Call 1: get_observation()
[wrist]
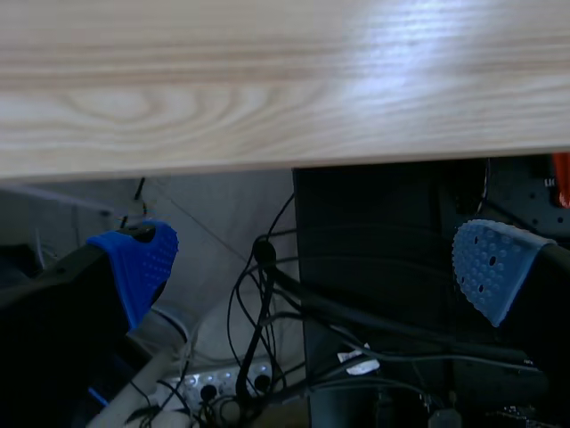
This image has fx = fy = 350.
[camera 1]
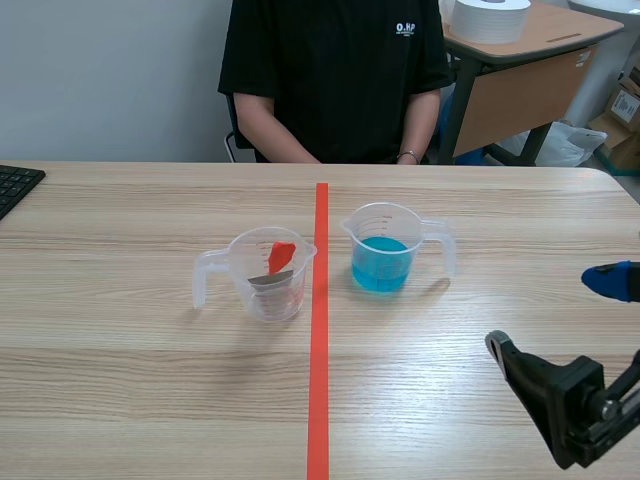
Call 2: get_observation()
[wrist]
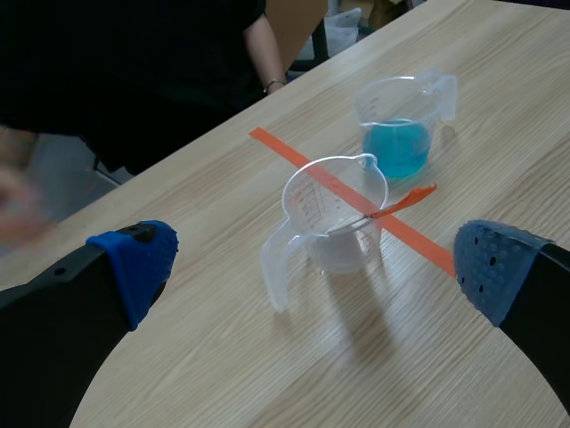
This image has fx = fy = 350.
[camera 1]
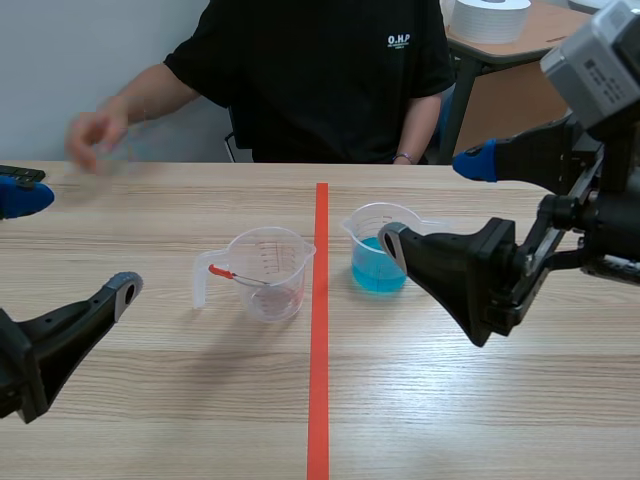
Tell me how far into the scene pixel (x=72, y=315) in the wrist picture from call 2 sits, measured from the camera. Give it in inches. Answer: 2.9 inches.
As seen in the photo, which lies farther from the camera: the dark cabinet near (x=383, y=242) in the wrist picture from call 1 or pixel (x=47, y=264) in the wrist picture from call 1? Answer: Pixel (x=47, y=264) in the wrist picture from call 1.
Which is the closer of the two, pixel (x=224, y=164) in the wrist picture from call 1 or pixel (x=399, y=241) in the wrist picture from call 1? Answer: Pixel (x=224, y=164) in the wrist picture from call 1.
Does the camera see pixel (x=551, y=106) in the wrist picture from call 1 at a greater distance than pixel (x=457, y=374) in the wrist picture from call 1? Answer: No.
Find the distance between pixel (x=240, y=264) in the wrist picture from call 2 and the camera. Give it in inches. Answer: 15.1 inches.
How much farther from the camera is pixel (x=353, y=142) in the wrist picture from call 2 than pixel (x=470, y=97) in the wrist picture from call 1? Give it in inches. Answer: 12.1 inches.
